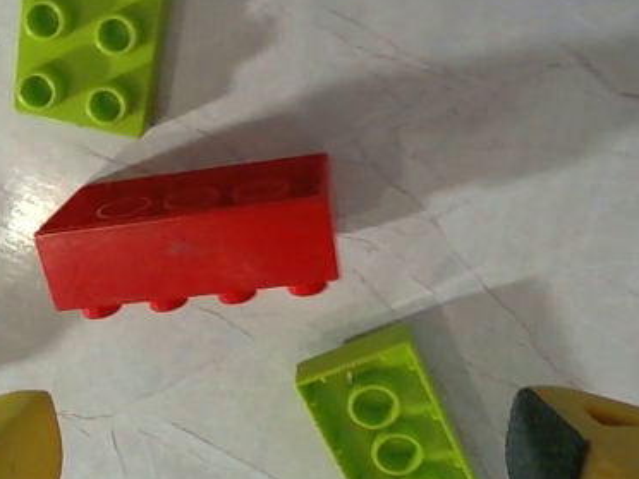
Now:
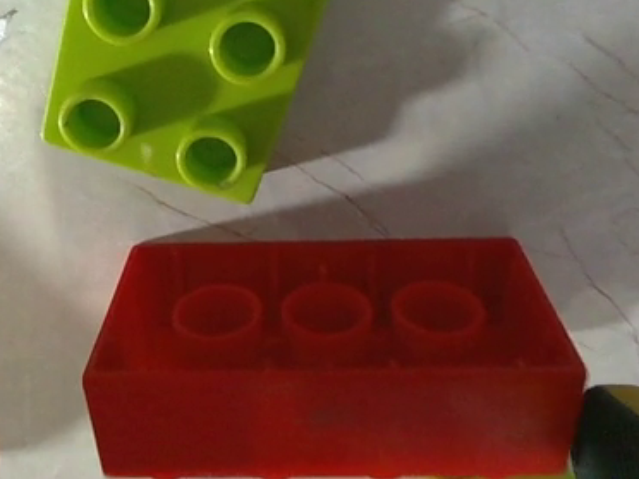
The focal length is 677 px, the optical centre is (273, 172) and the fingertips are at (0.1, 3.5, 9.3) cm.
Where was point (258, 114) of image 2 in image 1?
[133, 77]
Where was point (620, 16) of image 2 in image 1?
out of view
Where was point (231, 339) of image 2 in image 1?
[128, 215]
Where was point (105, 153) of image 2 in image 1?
[46, 109]
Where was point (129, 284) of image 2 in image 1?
[75, 201]
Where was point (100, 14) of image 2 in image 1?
[33, 26]
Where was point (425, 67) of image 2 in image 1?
[241, 44]
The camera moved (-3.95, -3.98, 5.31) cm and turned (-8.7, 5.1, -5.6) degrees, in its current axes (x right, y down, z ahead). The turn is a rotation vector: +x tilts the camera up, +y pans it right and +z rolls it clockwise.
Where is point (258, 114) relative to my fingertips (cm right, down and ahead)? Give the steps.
Same point in image 1: (133, 77)
Lens distortion: small
With the camera's turn undone = (133, 77) rotated by (8.7, -5.1, 5.6) degrees = (78, -52)
Parallax in x = 78 - 258 = -180 px
Pixels from centre = 78 - 273 = -195 px
Depth = (focal length × move right - pixels from centre × move ahead) / parallax = (677 × (-3.95) - (-195) × 5.31) / (-180) = (-2674.15 - (-1035.45)) / (-180) = -1638.7 / (-180) = 9.1 cm
Right of the camera = (x - centre x) × depth / focal length = (258 - 273) × 9.1 / 677 = -0.2 cm
Down from the camera = (y - centre y) × depth / focal length = (114 - 172) × 9.1 / 677 = -0.8 cm
Offset = (right, down, depth) - fingertips = (-0.2, -0.8, 9.1) - (0.1, 3.5, 9.3) = (-0.3, -4.3, -0.2) cm
Is that point where the fingertips would close? no
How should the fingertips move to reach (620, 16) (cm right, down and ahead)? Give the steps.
Same point in image 1: out of view, so can't triangulate
Estimated depth ≈ 9.4 cm
Right of the camera = (x - centre x) × depth / focal length = (620 - 273) × 9.4 / 677 = 4.8 cm
Down from the camera = (y - centre y) × depth / focal length = (16 - 172) × 9.4 / 677 = -2.2 cm
Offset = (right, down, depth) - fingertips = (4.8, -2.2, 9.4) - (0.1, 3.5, 9.3) = (4.7, -5.7, 0.1) cm
Is that point where the fingertips would close? no
